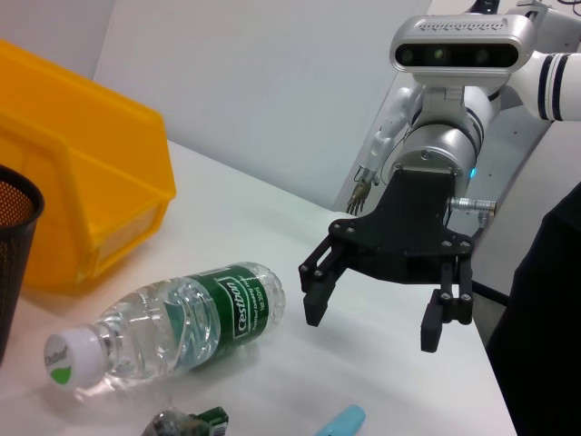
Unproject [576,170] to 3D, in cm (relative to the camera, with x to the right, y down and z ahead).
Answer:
(130.9, -22.4, 250.0)

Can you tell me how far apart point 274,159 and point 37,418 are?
1.868 ft

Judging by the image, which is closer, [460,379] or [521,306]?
[460,379]

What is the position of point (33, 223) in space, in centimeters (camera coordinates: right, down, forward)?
(-12.4, 0.2, 27.5)

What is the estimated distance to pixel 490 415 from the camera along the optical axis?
48.8 centimetres

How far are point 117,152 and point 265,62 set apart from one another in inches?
14.21

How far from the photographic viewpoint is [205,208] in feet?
2.11

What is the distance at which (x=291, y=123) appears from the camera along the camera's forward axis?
0.80 m

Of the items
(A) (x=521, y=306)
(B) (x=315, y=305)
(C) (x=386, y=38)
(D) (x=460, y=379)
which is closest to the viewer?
(B) (x=315, y=305)

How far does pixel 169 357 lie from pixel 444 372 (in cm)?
29.3

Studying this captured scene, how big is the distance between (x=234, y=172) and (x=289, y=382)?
0.44 metres

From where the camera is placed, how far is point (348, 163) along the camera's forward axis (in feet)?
2.64

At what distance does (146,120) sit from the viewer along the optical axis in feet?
1.52

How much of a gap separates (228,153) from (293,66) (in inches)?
6.34

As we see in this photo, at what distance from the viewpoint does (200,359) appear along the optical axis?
1.176 ft

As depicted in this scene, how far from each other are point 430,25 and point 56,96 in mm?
308

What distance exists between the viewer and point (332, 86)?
773 mm

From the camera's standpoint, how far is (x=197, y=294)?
360 millimetres

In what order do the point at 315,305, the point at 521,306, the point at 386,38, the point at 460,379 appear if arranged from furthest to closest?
1. the point at 521,306
2. the point at 386,38
3. the point at 460,379
4. the point at 315,305

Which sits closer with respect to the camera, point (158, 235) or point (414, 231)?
point (414, 231)

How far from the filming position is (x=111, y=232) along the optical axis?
0.39 metres

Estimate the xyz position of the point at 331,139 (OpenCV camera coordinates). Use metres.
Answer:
(0.068, -0.117, 0.798)

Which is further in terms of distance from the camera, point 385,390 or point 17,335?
point 385,390
